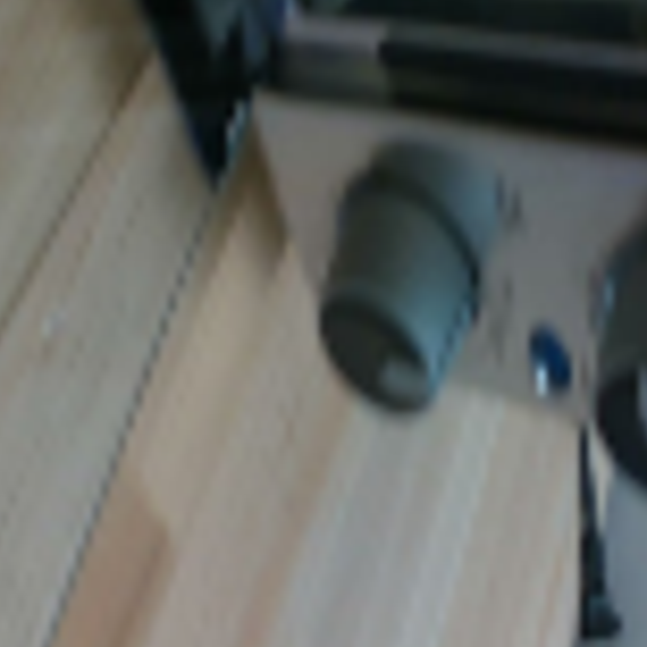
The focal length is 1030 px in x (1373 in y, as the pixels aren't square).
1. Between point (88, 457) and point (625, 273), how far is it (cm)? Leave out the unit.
12.2
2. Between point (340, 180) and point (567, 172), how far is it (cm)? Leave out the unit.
5.7
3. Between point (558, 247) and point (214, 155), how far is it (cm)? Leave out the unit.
7.9
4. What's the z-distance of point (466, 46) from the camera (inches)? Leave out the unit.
8.6
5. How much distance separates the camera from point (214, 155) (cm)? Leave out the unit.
23.8
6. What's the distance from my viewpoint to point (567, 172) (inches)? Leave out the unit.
8.2
